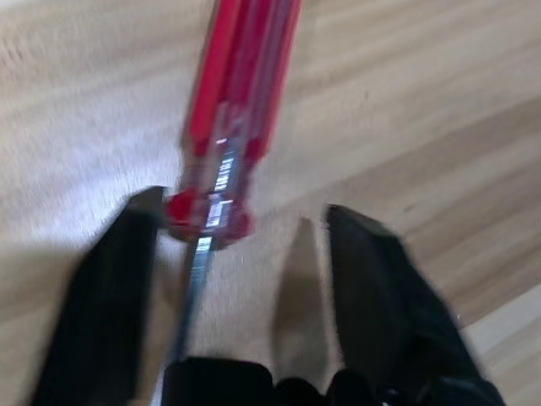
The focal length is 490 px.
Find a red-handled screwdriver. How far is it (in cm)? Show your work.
Position in the image: (249, 42)
Endpoints: (189, 142), (261, 159)
Apparent span = √((261 − 189)² + (159 − 142)²) = 74 px
True span ≈ 1.9 cm
Distance = focal length × true span / apparent span = 490 × 1.9 / 74 = 12.6 cm
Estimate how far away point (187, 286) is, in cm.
12.4
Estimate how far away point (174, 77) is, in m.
0.14
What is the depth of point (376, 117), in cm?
14.4
